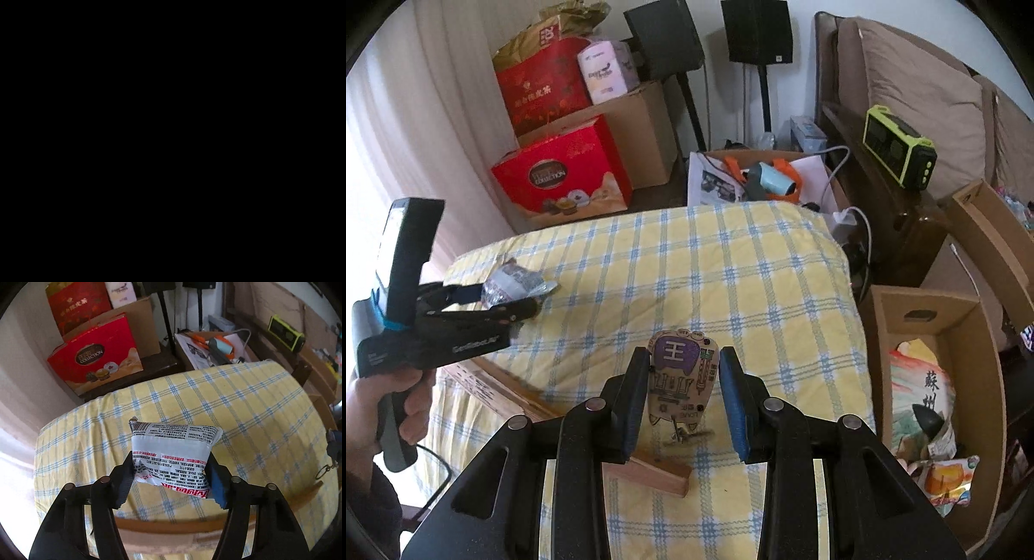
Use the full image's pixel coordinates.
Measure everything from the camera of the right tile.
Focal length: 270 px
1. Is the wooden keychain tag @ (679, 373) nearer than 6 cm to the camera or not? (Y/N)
N
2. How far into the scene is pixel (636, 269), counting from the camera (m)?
0.243 m
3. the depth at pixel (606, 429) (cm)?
6.8 cm
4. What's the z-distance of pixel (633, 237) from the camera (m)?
0.273 m
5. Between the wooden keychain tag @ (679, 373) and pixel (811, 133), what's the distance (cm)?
80.9 cm
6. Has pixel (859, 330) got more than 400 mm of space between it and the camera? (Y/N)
N
